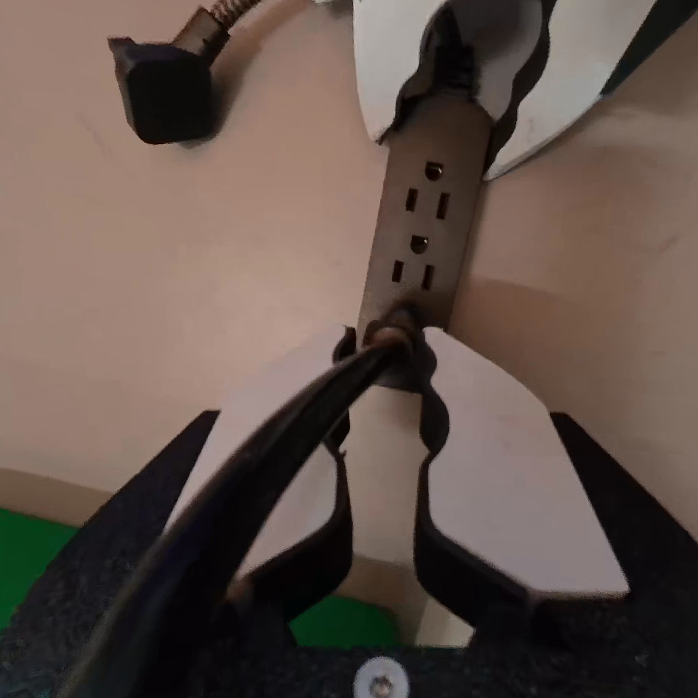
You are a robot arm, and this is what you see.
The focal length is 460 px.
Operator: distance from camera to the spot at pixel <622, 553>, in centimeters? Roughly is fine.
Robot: 6 centimeters
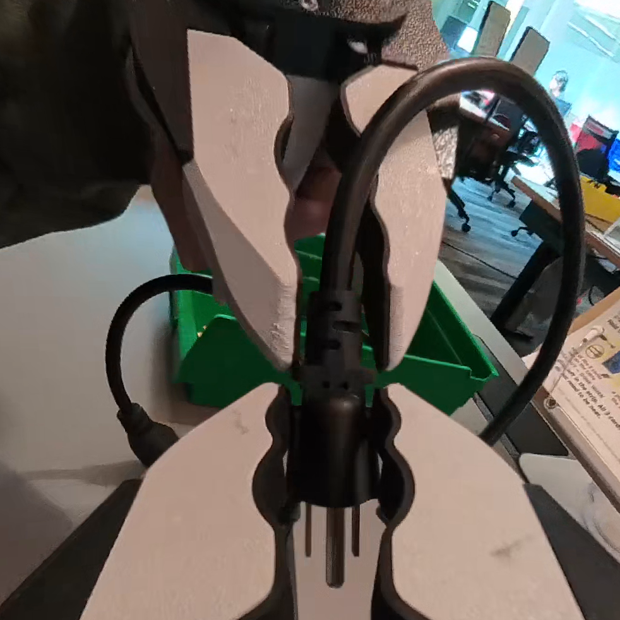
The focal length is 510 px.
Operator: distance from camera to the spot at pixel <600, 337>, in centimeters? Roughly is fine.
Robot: 50 centimeters
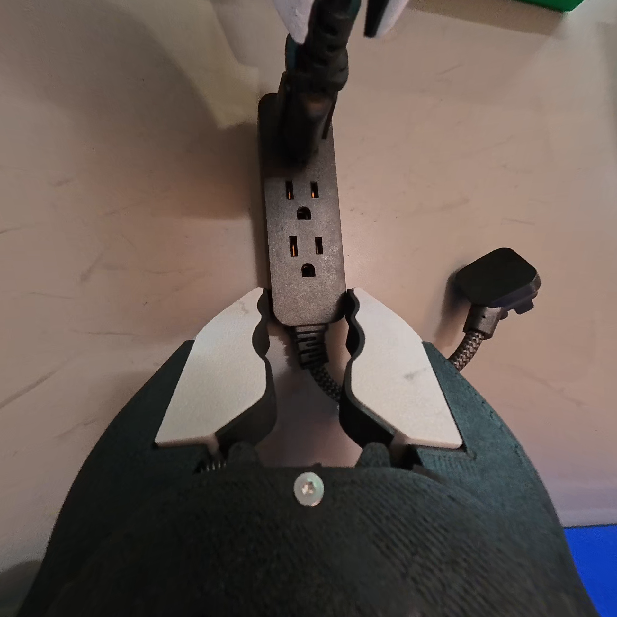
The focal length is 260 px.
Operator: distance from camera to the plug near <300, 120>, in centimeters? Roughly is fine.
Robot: 11 centimeters
